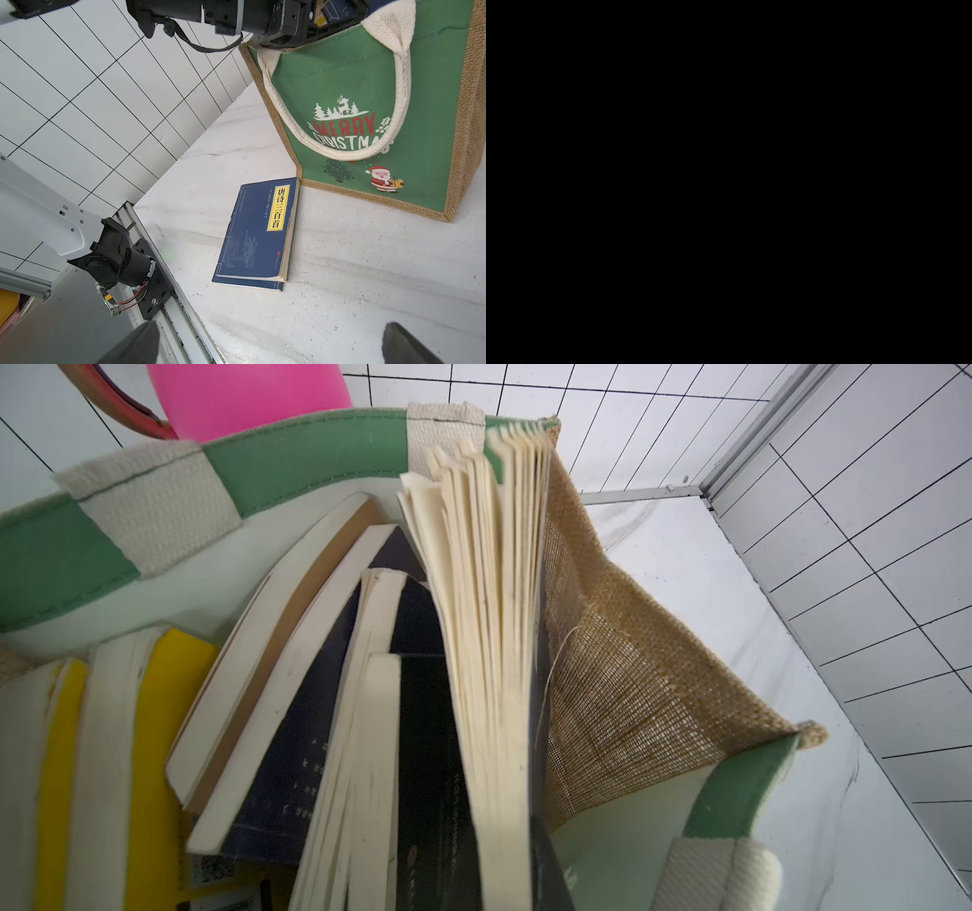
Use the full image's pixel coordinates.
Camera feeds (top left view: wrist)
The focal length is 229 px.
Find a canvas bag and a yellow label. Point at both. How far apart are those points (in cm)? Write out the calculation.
Canvas bag: pixel (411, 88), depth ≈ 21.7 cm
Yellow label: pixel (279, 208), depth ≈ 41.3 cm
Difference across the image ≈ 16.1 cm
Depth difference = 41.3 − 21.7 = 19.6 cm
Straight-line distance = √(difference across the image² + depth difference²) = √(16.1² + 19.6²) = 25.4 cm
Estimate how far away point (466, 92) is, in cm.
19.6
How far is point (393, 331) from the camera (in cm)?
8.9
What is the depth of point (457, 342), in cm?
24.6
